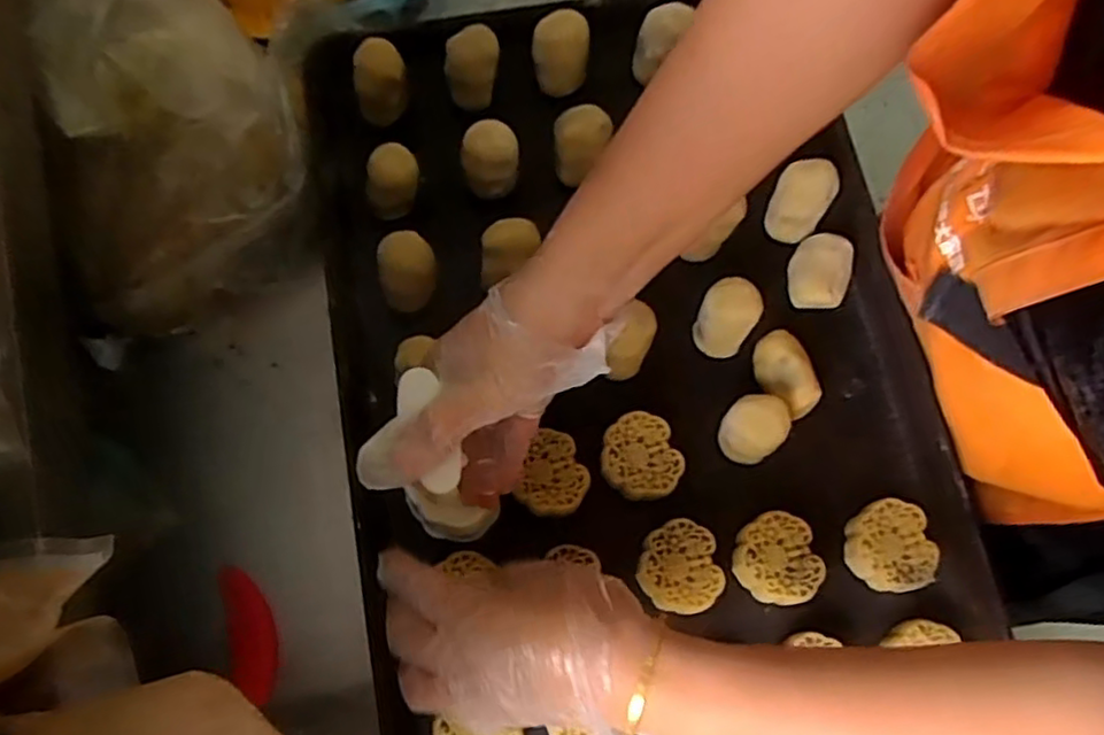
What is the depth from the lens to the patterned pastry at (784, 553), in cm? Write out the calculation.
Opposite edges: (778, 510), (778, 606)
Physical span across the view ~ 6.5 cm
Apparent span = 606 - 510 = 96 px
Focal length ~ 740 px
Distance = focal length * physical span / apparent span = 740 * 6.5 / 96 = 50.1 cm
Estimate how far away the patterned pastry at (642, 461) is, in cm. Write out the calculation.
Opposite edges: (642, 411), (642, 500)
Physical span across the view ~ 6.2 cm
Apparent span = 500 - 411 = 89 px
Distance = focal length * physical span / apparent span = 740 * 6.2 / 89 = 51.6 cm
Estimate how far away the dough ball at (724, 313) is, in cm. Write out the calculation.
Opposite edges: (749, 281), (700, 352)
Physical span across the view ~ 6.0 cm
Apparent span = sqrt((749 - 700)**2 + (352 - 281)**2) = 86 px
Distance = focal length * physical span / apparent span = 740 * 6.0 / 86 = 51.6 cm
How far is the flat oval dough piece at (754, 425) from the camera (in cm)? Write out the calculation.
Opposite edges: (718, 429), (791, 429)
Physical span across the view ~ 5.0 cm
Apparent span = 791 - 718 = 73 px
Distance = focal length * physical span / apparent span = 740 * 5.0 / 73 = 50.7 cm
